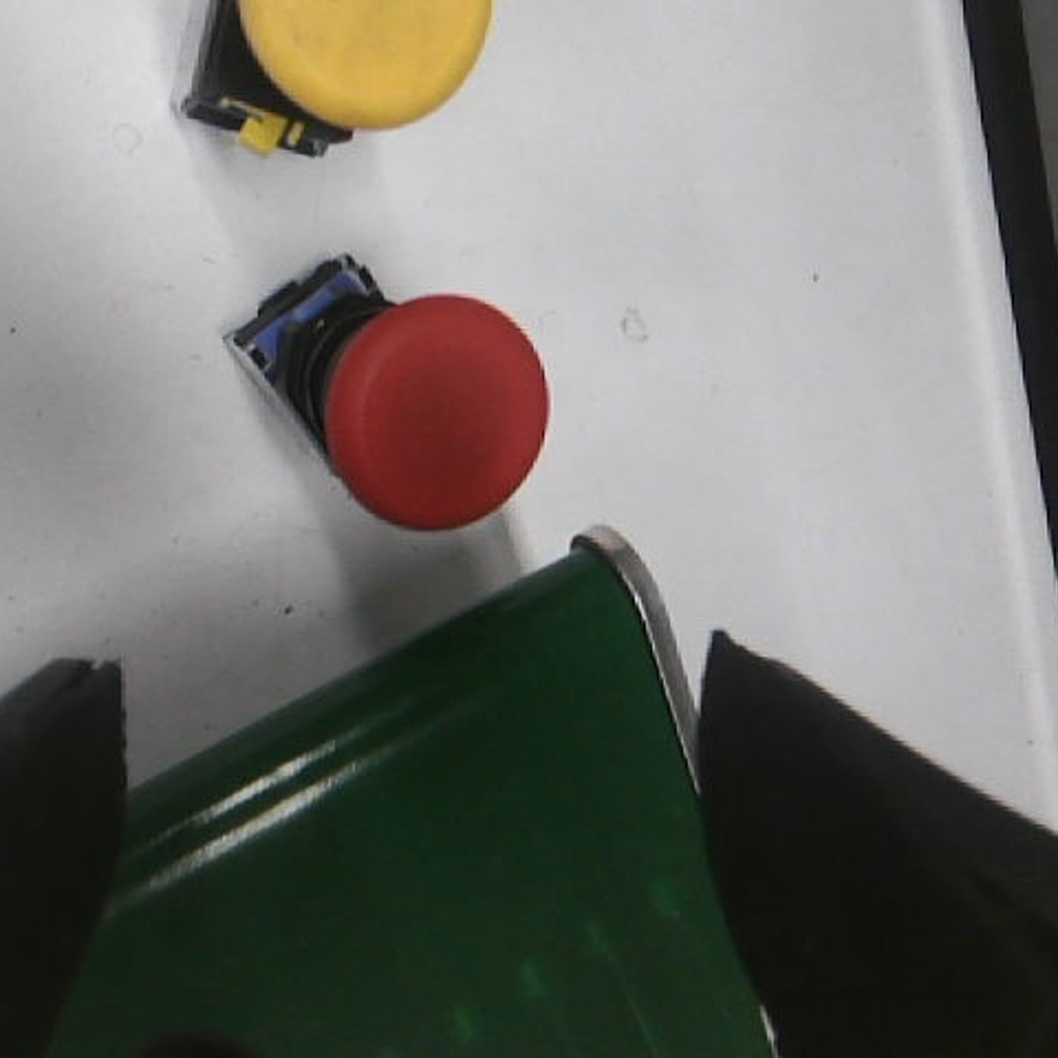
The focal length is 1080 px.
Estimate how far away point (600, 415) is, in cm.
26.9
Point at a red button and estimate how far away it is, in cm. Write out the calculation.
Location: (437, 395)
Endpoints: (436, 296), (436, 527)
Span in the image = 527 − 296 = 231 px
Actual span ≈ 3.7 cm
Depth = focal length × actual span / span in the image = 1080 × 3.7 / 231 = 17.3 cm
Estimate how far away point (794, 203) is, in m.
0.278
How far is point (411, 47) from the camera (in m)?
0.158
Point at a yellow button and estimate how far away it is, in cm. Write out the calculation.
Location: (366, 65)
Endpoints: (261, 63), (474, 63)
Span in the image = 474 − 261 = 213 px
Actual span ≈ 3.2 cm
Depth = focal length × actual span / span in the image = 1080 × 3.2 / 213 = 16.2 cm
